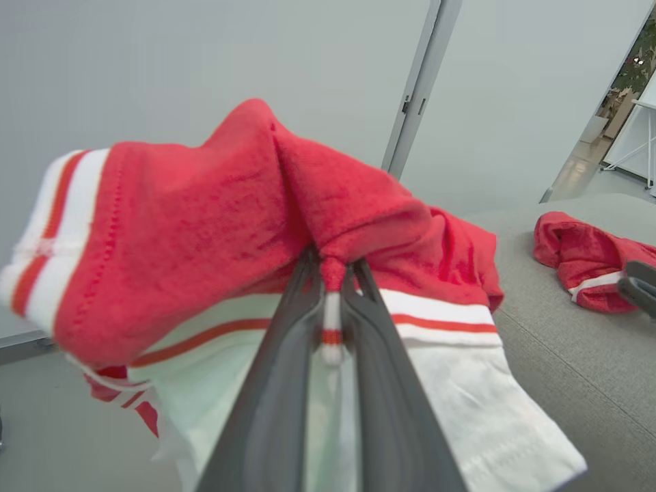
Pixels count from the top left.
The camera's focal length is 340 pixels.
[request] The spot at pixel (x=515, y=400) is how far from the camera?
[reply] Close to 11.5 centimetres.
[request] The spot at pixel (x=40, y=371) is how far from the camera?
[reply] Close to 54.1 centimetres.
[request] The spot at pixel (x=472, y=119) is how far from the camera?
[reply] Close to 84.2 centimetres.
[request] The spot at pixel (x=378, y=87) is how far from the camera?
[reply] Close to 63.2 centimetres.
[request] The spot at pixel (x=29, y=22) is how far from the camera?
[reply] Close to 32.0 centimetres.
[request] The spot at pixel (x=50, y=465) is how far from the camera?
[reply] Close to 44.3 centimetres.
